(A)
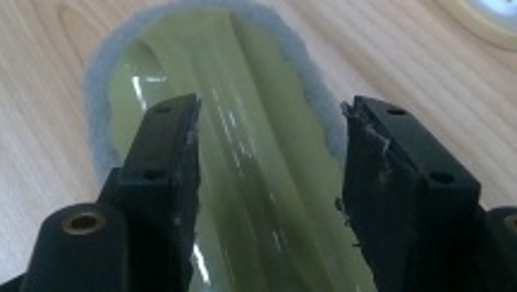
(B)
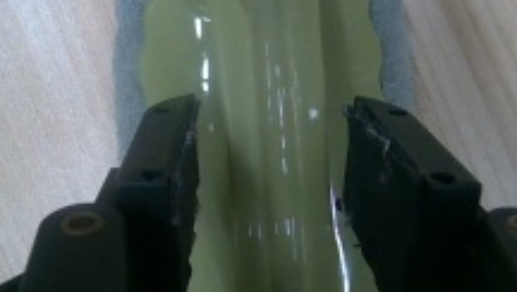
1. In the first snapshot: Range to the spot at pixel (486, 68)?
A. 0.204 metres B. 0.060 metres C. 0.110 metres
A
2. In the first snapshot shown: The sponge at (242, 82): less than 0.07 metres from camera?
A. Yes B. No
B
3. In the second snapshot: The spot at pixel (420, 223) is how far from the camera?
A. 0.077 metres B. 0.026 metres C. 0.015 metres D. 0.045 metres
A
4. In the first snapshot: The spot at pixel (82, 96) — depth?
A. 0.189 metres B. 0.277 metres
A
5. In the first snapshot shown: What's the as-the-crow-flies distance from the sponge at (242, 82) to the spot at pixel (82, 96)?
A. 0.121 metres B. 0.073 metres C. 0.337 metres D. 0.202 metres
B
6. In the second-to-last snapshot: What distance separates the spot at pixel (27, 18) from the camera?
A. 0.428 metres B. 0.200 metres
B
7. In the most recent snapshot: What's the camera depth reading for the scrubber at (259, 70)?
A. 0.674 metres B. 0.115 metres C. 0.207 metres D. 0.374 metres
B
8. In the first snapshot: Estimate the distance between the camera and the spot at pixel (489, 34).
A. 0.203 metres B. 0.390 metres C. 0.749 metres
A
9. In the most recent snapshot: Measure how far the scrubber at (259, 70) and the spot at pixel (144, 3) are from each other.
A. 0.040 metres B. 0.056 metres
A
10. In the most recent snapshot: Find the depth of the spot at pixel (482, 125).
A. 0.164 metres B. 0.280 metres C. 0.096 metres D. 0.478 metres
A
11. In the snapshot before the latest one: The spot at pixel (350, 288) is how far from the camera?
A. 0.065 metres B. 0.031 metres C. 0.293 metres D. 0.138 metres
D
